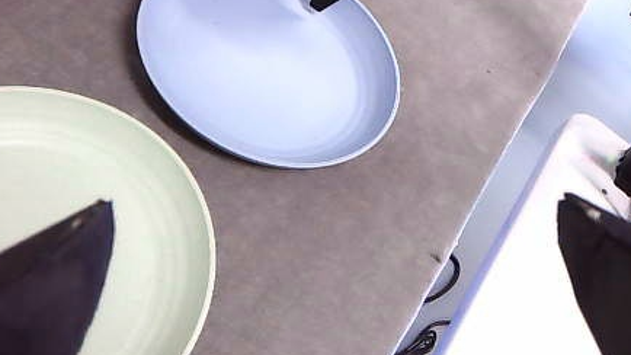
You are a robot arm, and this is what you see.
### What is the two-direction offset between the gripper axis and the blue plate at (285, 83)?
left by 1.5 in, down by 3.9 in

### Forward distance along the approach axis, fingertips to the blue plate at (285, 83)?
13.7 in

